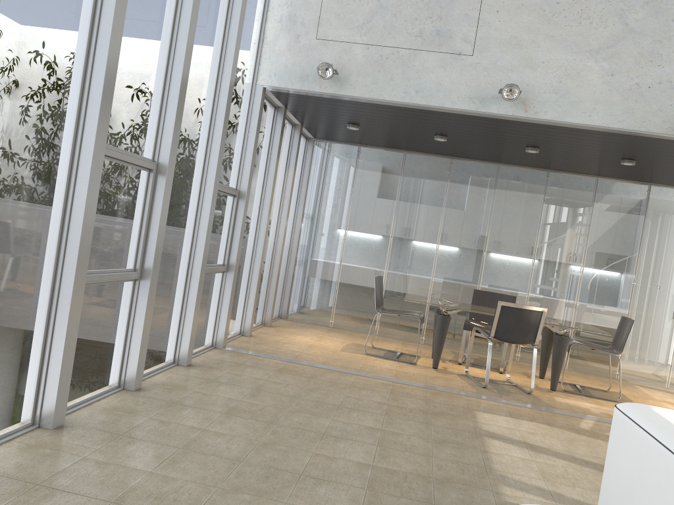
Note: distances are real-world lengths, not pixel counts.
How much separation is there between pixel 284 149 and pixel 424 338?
10.8 feet

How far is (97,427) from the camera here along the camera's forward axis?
3.34m

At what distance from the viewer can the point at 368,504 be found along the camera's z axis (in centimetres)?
291

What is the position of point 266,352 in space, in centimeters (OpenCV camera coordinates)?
(-73, 105, 609)

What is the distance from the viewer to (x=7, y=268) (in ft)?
9.27

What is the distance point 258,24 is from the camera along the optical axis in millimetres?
5772

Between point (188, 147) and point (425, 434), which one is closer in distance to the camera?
point (425, 434)

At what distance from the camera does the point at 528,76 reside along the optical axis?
5483 mm

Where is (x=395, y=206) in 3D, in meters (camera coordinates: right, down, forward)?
(0.84, -0.66, 8.44)

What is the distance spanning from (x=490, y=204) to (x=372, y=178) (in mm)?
1712

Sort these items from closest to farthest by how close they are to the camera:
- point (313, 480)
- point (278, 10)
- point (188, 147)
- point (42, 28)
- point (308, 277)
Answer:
point (42, 28)
point (313, 480)
point (188, 147)
point (278, 10)
point (308, 277)

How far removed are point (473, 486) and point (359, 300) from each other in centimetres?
518

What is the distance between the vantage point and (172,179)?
4.19 meters

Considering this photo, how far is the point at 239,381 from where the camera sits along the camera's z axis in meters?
4.82

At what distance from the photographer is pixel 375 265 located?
27.8 ft

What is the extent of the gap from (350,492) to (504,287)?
18.7ft

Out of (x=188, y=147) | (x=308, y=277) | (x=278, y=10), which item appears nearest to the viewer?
(x=188, y=147)

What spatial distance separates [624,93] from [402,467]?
4.01 meters

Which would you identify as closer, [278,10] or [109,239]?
[109,239]

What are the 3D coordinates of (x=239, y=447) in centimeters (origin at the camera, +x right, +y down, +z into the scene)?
(-56, 113, 339)

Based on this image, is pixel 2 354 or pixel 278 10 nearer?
pixel 2 354

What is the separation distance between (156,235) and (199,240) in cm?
92

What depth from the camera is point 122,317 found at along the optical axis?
13.2 feet
